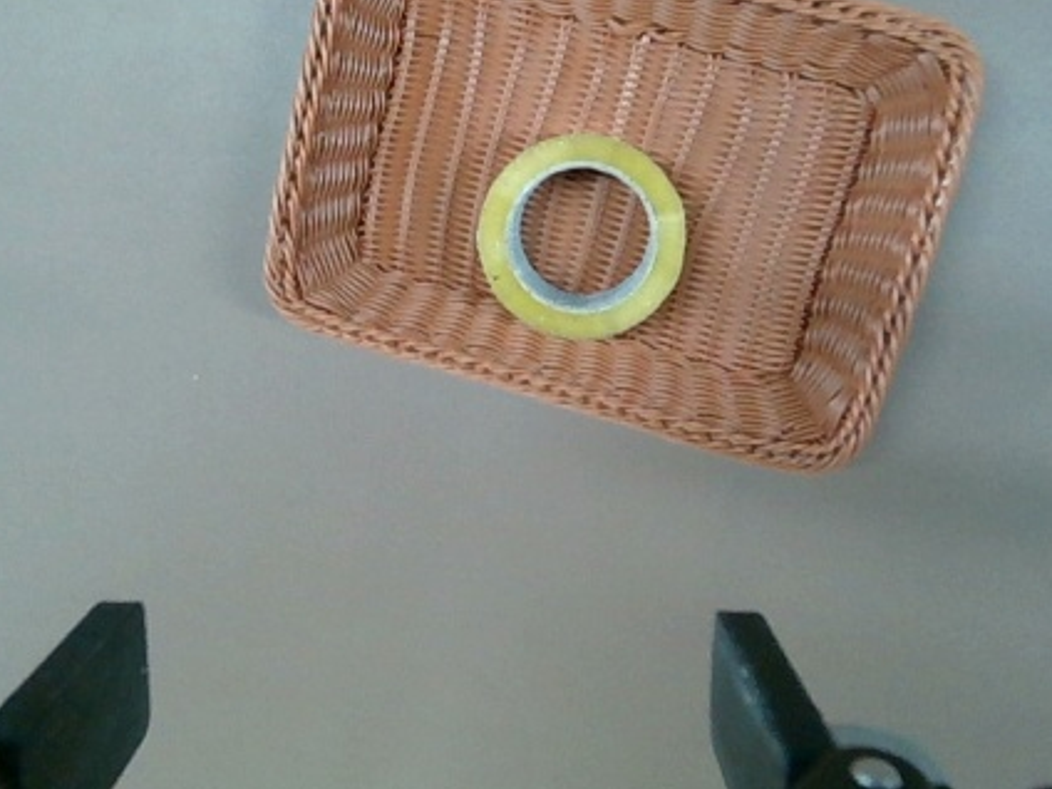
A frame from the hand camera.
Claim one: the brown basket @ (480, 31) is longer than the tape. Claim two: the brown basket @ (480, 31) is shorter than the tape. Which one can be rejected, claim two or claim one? claim two
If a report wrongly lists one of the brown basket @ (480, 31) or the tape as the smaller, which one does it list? the brown basket
